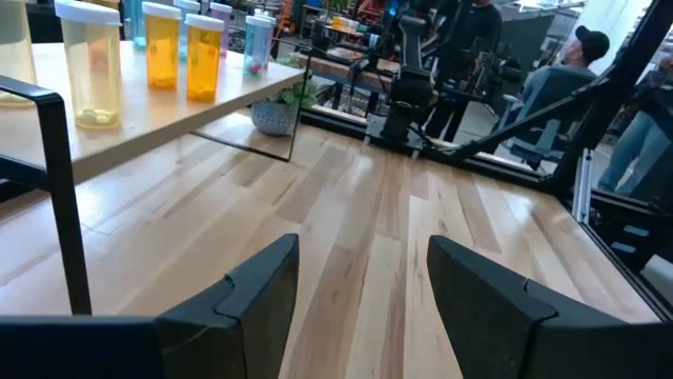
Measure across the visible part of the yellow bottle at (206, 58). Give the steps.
Physical size ≈ 2.3 cm
Edge pixels: (187, 58), (219, 58)
Size in the image = 219 − 187 = 32 px
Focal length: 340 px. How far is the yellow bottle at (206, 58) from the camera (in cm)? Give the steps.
Depth = focal length × physical size / size in the image = 340 × 2.3 / 32 = 24.4 cm
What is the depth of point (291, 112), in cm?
62.2
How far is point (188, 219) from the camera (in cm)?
37.2
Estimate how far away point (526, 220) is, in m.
0.573
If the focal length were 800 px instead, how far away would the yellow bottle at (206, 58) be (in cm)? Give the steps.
Depth = focal length × physical size / size in the image = 800 × 2.3 / 32 = 57.5 cm
